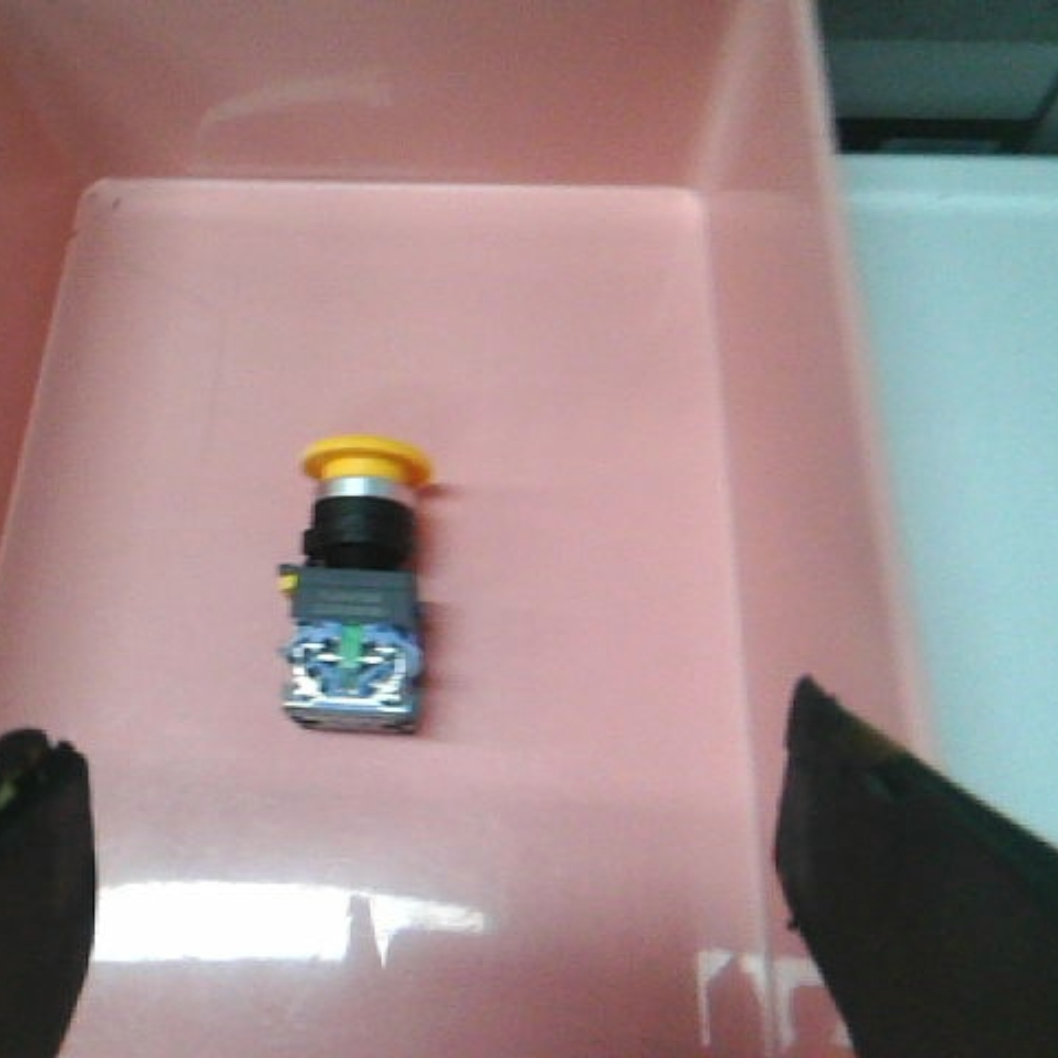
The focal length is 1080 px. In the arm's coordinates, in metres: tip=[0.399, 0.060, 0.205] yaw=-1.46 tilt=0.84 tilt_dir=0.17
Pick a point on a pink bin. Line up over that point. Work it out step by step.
Pink bin: pixel (159, 243)
Spot straight below the gripper: (479, 954)
Gap right in the picture ≈ -0.100 m
Gap up in the picture ≈ 0.228 m
Picture right, in the arm's axes = (cos(yaw), sin(yaw)) = (cos(-1.46), sin(-1.46)) = (0.111, -0.994)
Picture up, in the arm's axes = (-sin(yaw), cos(yaw)) = (0.994, 0.111)
Move = gap right × picture right + gap up × picture up = -0.100 × (0.111, -0.994) + 0.228 × (0.994, 0.111) = (0.216, 0.125) m
Target = tip + move = (0.399, 0.060) + (0.216, 0.125) = (0.615, 0.185) m
Length of the move = √(0.216² + 0.125²) = 0.250 m
Lined up already (within 0.02 m)? 0.250 ≥ 0.02, so no
